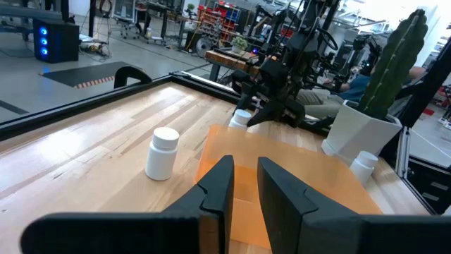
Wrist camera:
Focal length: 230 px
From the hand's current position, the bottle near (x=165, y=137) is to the left.
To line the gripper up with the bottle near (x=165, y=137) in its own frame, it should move 0.095 m to the left and 0.061 m down.
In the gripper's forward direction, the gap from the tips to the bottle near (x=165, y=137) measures 0.189 m.
